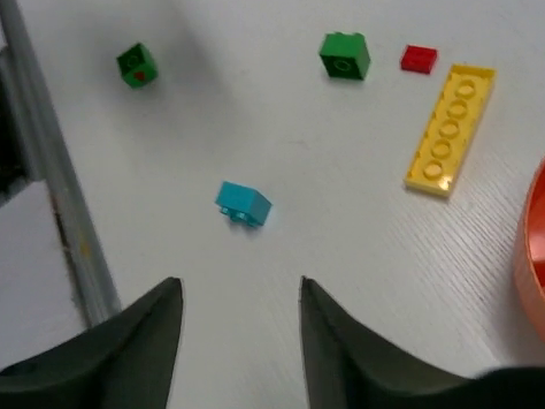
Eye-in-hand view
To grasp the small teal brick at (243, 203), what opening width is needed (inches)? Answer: A grasp on the small teal brick at (243, 203) requires a jaw opening of about 1.1 inches.
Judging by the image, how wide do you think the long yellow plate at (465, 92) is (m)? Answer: The real-world width of the long yellow plate at (465, 92) is close to 0.032 metres.
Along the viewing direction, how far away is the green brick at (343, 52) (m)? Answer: In camera coordinates, the green brick at (343, 52) has a depth of 0.343 metres.
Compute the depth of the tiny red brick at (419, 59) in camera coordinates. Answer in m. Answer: Looking through the camera, the tiny red brick at (419, 59) is about 0.340 metres away.
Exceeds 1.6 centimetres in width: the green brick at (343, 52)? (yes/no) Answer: Yes.
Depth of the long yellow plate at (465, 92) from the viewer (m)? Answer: Measured from the camera, the long yellow plate at (465, 92) is 0.320 metres away.
